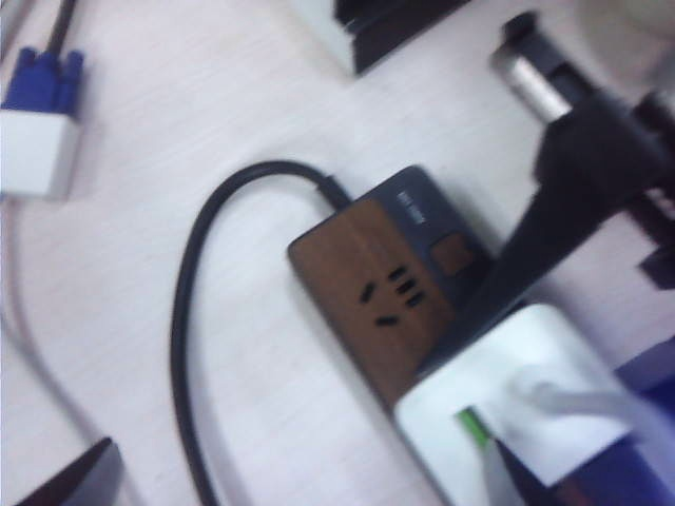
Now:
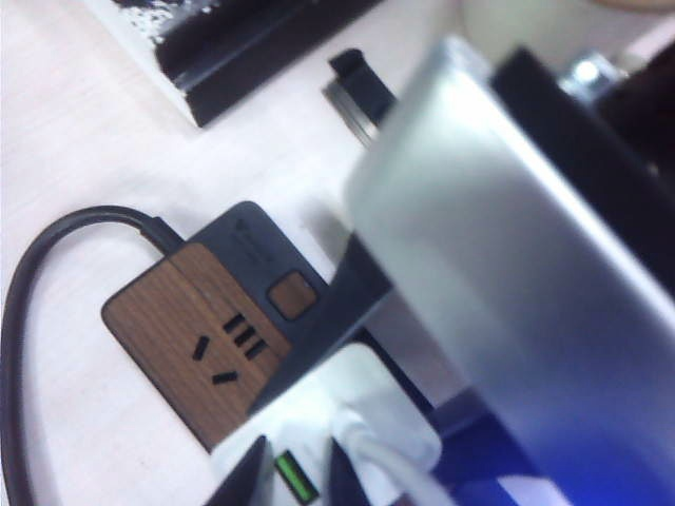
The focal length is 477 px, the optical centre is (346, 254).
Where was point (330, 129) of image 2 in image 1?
[470, 84]
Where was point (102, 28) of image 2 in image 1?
out of view
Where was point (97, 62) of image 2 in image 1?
[267, 22]
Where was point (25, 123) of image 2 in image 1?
[206, 72]
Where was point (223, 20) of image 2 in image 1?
out of view
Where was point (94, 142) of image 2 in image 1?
[261, 90]
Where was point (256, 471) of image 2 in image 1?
on the gripper
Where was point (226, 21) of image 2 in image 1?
out of view
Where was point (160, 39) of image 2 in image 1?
out of view
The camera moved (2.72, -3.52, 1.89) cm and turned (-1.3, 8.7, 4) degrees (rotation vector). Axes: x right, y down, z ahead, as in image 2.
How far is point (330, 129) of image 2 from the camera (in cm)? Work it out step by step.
Same point in image 1: (470, 84)
Lens distortion: small
Without the rotation = (470, 84) rotated by (1.3, -8.7, -4) degrees = (384, 71)
Shift in y = 71 - 129 = -58 px
Pixels from centre = 71 - 254 = -183 px
Depth = (focal length * move down - pixels from centre * move ahead) / shift = (477 * (-3.52) - (-183) * 1.89) / (-58) = (-1679.04 - (-345.87)) / (-58) = -1333.17 / (-58) = 23.0 cm
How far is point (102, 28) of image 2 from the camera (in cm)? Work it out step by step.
Same point in image 1: out of view, so can't triangulate
Depth ~ 22.6 cm
